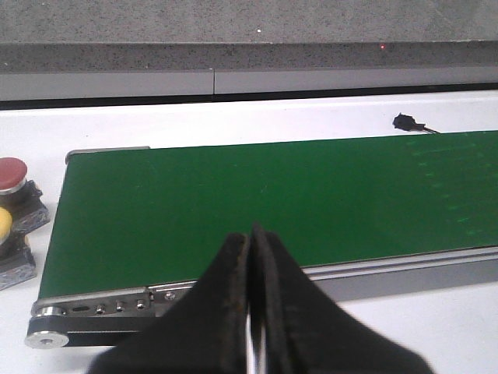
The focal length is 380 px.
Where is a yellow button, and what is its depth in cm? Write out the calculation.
Position in the image: (5, 218)
Endpoints: (6, 210), (6, 237)
Apparent size = 237 − 210 = 27 px
Actual size ≈ 2.2 cm
Depth = focal length × actual size ÷ apparent size = 380 × 2.2 ÷ 27 = 31.0 cm
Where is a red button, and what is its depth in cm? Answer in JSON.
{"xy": [12, 167], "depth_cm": 34.9}
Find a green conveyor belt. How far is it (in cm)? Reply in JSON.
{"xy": [145, 216], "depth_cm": 33.1}
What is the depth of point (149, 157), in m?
0.380
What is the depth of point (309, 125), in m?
0.541
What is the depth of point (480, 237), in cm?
34.0
